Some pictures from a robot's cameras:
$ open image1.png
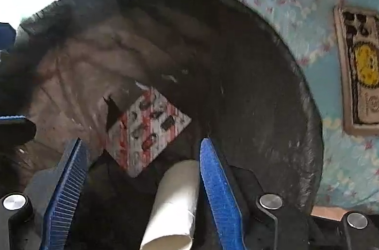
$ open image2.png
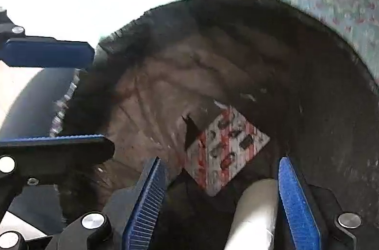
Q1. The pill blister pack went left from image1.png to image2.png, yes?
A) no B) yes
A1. A)

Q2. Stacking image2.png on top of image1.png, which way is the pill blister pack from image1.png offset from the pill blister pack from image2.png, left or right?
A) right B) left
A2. B)

